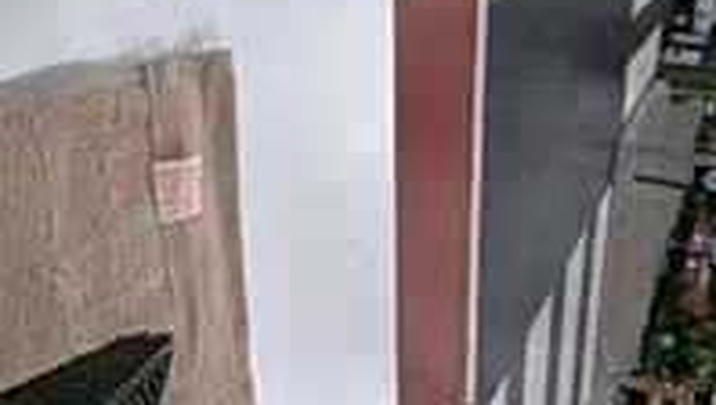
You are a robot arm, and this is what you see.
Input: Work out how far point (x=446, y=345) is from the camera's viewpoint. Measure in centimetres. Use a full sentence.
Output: The scene depth at point (x=446, y=345) is 343 cm.
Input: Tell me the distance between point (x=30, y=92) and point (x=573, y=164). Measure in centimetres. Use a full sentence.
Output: The estimated distance from point (x=573, y=164) to point (x=30, y=92) is 496 cm.
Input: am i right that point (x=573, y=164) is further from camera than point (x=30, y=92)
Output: Yes.
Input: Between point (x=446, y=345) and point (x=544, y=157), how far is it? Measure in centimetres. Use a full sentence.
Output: Point (x=544, y=157) and point (x=446, y=345) sit about 145 cm from each other.
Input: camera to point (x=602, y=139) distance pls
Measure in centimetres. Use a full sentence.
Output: From where the picture was taken, point (x=602, y=139) is about 570 cm away.
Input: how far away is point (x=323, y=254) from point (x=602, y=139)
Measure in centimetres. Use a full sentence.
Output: Measured in 3D, the distance from point (x=602, y=139) to point (x=323, y=254) is 554 cm.
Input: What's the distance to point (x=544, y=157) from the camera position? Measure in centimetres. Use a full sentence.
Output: Point (x=544, y=157) is at a depth of 437 cm.
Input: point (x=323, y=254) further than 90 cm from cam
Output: No.
